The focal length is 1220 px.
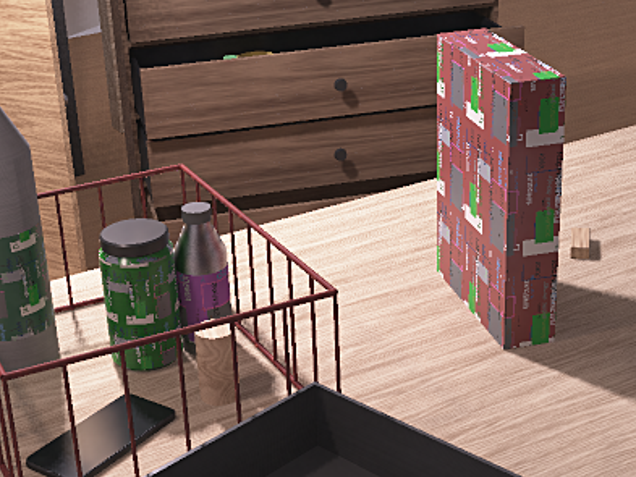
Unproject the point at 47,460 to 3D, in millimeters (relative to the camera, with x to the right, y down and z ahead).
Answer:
(-246, 202, 1097)

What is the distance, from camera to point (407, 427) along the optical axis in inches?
40.18

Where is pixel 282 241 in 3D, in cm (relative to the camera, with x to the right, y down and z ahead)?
(-4.5, 0.4, 154.9)

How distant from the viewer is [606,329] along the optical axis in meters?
1.305

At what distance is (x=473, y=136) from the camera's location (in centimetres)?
127.1

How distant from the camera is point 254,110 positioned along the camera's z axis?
2529mm

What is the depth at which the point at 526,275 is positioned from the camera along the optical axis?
4.076 ft

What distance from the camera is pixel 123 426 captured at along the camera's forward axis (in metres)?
1.146

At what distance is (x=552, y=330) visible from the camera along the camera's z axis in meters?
1.276

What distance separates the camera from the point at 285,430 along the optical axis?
1.076 meters

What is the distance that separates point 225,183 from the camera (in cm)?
259.9
